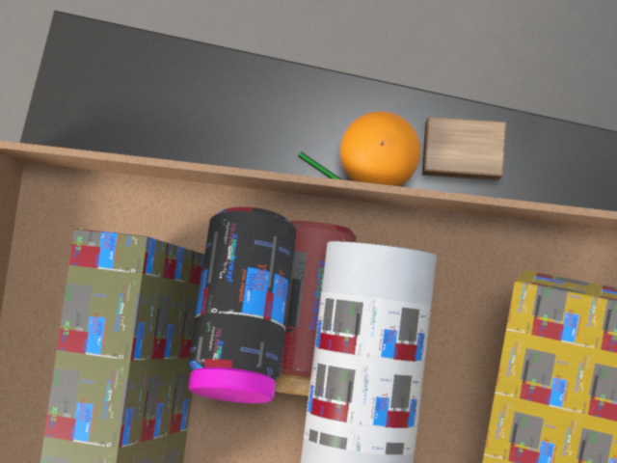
The jar located at [242, 306] and the block located at [464, 149]: which of them is farther from the lens?
the block
Compute the depth of the spot at pixel [371, 400] in camera coordinates. A rough figure will do.
about 700 mm
From the camera's point of view, which is nearer: the spot at pixel [46, 432] or the spot at pixel [94, 206]?
the spot at pixel [46, 432]
